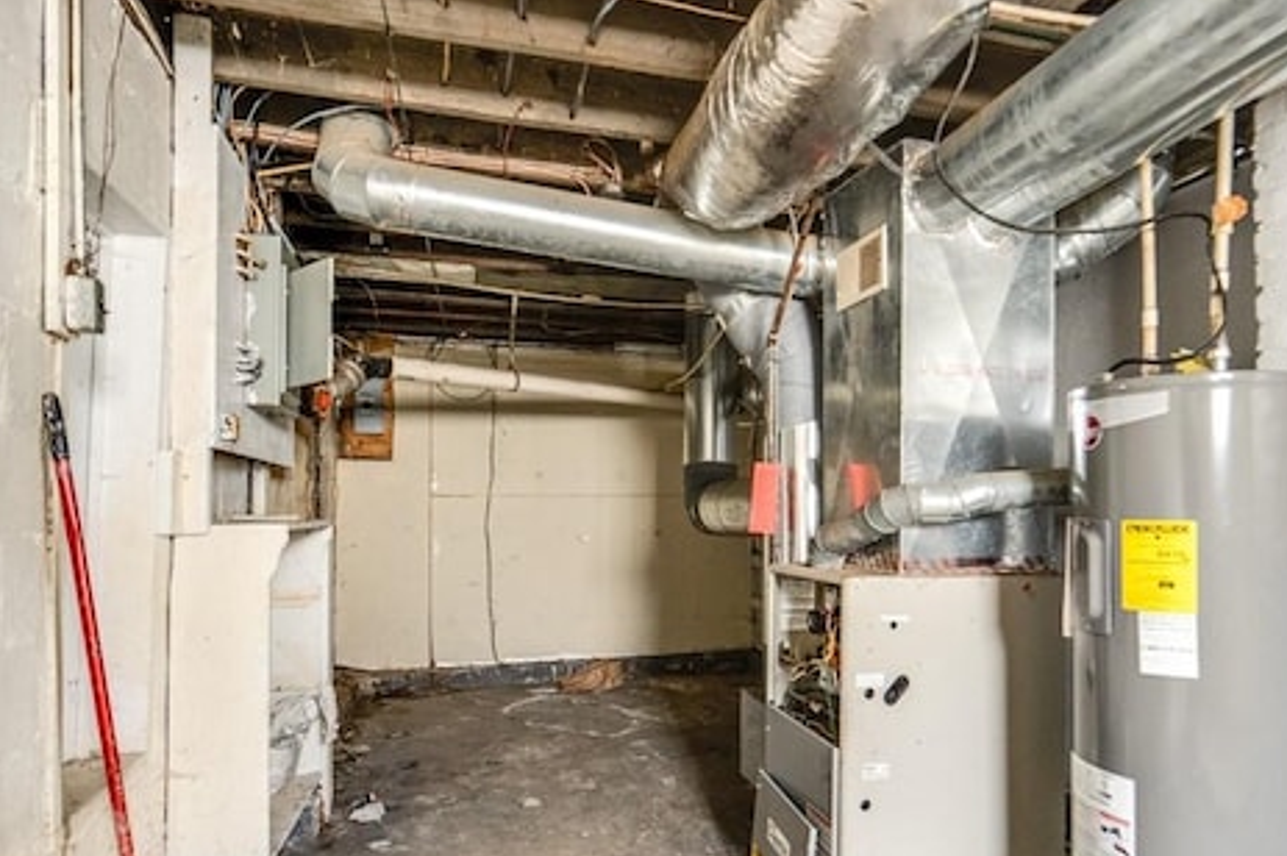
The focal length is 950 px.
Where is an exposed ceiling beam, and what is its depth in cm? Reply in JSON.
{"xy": [437, 98], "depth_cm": 255.8}
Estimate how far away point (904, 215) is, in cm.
236.8
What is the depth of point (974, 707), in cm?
225.6
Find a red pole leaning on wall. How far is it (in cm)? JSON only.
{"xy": [98, 682], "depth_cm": 184.4}
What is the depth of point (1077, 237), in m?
2.525
